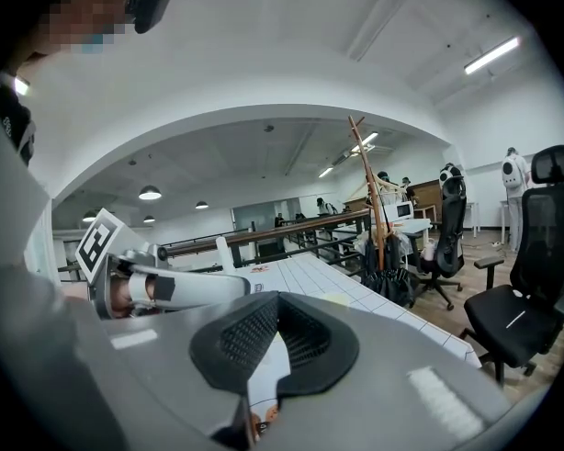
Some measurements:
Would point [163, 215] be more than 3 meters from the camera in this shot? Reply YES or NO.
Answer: YES
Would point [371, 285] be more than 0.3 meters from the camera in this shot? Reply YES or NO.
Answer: YES
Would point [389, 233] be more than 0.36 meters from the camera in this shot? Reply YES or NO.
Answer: YES
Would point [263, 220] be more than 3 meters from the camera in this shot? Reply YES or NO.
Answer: YES
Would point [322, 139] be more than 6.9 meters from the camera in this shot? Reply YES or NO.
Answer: NO
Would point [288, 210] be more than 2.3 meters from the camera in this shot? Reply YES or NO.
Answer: YES
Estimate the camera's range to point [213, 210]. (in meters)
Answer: Roughly 4.95 meters from the viewpoint.
